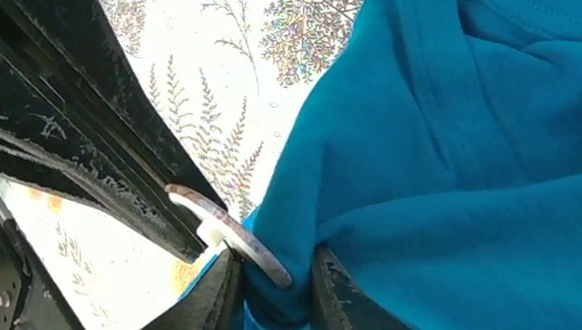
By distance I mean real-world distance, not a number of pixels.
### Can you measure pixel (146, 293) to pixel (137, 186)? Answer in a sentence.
It's about 26.9 centimetres.

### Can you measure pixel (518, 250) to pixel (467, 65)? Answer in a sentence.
It's about 7.4 centimetres.

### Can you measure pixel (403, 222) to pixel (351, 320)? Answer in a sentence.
It's about 6.7 centimetres.

